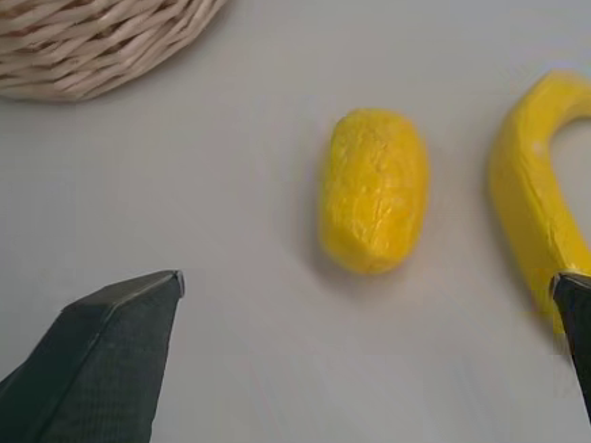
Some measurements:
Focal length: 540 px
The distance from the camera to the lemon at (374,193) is 20.6 centimeters.
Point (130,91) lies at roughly 28.9 centimeters from the camera.
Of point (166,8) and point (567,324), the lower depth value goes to point (567,324).
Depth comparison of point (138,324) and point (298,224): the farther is point (298,224).
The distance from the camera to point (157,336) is 9.0 centimeters.
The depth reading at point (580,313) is 8.9 centimeters.
